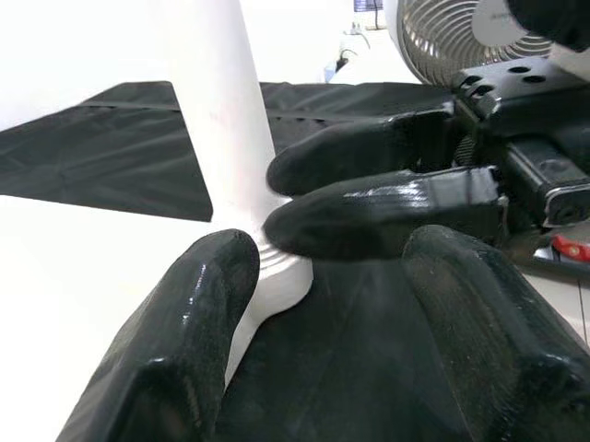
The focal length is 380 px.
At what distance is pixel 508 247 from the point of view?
10.4cm

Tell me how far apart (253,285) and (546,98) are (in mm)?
101

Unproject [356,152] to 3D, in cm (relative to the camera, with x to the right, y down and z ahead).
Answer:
(2.3, -2.7, 15.1)

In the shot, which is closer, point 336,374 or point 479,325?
point 479,325

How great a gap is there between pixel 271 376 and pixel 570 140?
0.15 metres

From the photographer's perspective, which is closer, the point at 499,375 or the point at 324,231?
the point at 499,375

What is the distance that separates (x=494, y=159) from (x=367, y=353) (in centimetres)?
10.6

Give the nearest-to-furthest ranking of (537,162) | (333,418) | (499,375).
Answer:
(499,375)
(537,162)
(333,418)

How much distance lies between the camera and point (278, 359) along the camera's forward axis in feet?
0.59

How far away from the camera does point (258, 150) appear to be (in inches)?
6.35

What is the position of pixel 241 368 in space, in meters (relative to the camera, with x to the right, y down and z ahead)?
(-0.028, 0.071, 0.179)

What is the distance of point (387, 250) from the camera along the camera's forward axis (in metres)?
0.10

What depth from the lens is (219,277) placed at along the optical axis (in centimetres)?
7.5

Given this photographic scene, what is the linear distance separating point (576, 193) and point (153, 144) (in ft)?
1.34

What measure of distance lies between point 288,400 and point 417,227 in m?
0.11

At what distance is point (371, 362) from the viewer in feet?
0.57

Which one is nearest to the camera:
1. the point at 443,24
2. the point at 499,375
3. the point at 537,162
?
the point at 499,375

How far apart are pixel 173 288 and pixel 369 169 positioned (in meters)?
0.11

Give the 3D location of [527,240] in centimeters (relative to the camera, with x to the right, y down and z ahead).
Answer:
(6.2, 0.5, 10.1)

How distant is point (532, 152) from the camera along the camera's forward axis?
104 millimetres

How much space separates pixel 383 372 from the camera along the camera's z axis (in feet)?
0.55

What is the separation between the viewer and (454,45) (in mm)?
478

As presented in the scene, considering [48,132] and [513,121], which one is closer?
[513,121]
